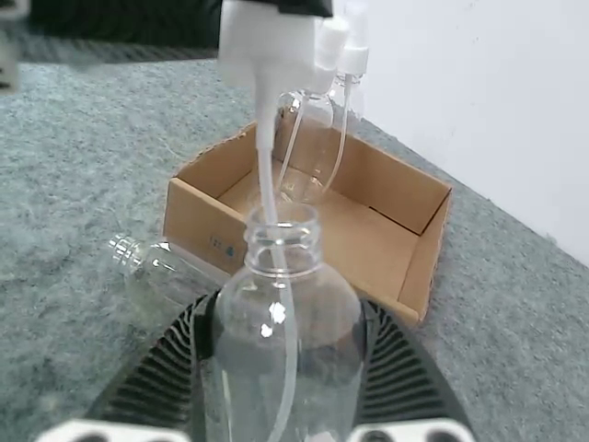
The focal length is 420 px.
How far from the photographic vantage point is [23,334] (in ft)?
0.669

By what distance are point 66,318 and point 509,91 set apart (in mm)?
381

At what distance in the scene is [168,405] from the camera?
0.088 metres

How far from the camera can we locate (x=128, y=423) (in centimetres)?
7.8

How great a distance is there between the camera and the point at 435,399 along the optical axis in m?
0.083

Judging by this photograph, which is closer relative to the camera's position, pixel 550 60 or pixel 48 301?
pixel 48 301

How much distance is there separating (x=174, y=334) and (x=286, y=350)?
0.030 m

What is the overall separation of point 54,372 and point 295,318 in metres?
0.146

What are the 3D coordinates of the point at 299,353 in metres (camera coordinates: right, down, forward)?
(0.002, 0.036, 0.113)

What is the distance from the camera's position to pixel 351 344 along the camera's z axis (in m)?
0.115

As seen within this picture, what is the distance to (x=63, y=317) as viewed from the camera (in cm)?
21.5

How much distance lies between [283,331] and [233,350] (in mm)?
15

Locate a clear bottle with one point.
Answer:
[281,322]

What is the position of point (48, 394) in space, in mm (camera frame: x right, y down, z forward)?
(-109, 78, 188)

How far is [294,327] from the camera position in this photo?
11.3cm

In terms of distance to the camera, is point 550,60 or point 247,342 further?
point 550,60

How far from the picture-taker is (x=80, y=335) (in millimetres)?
211
